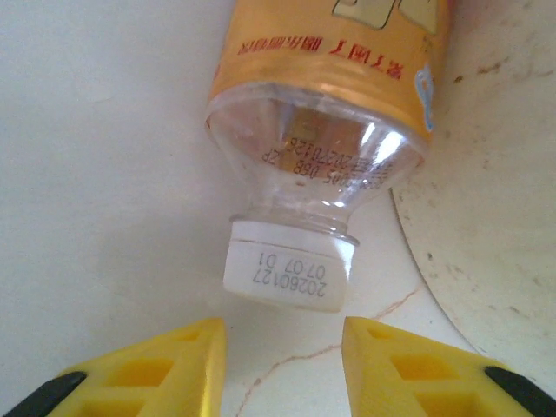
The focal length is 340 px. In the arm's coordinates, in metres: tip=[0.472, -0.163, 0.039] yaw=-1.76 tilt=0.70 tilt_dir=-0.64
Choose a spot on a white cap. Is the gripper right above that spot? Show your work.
White cap: at (289, 271)
Going straight down, the gripper lands at: (266, 325)
Gap right in the picture ≈ -0.007 m, after correcting for the viewing angle (in raw pixels, the point is right of the landing spot)
Gap up in the picture ≈ 0.017 m
Picture right, in the arm's axes = (cos(yaw), sin(yaw)) = (cos(-1.76), sin(-1.76)) = (-0.188, -0.982)
Picture up, in the arm's axes = (-sin(yaw), cos(yaw)) = (0.982, -0.188)
Move = gap right * picture right + gap up * picture up = -0.007 * (-0.188, -0.982) + 0.017 * (0.982, -0.188) = (0.018, 0.004) m
Target = tip + move = (0.472, -0.163) + (0.018, 0.004) = (0.490, -0.159) m
Length of the move = sqrt(0.018^2 + 0.004^2) = 0.018 m
Lined up (within 0.02 m)? 0.018 < 0.02, so yes
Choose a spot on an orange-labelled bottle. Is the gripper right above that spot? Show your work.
Orange-labelled bottle: at (325, 130)
Going straight down, the gripper lands at: (266, 325)
Gap right in the picture ≈ -0.002 m
Gap up in the picture ≈ 0.046 m
Picture right, in the arm's axes = (cos(yaw), sin(yaw)) = (cos(-1.76), sin(-1.76)) = (-0.188, -0.982)
Picture up, in the arm's axes = (-sin(yaw), cos(yaw)) = (0.982, -0.188)
Move = gap right * picture right + gap up * picture up = -0.002 * (-0.188, -0.982) + 0.046 * (0.982, -0.188) = (0.046, -0.007) m
Target = tip + move = (0.472, -0.163) + (0.046, -0.007) = (0.518, -0.170) m
Length of the move = sqrt(0.046^2 + (-0.007)^2) = 0.047 m
Lined up (within 0.02 m)? 0.047 >= 0.02, so no
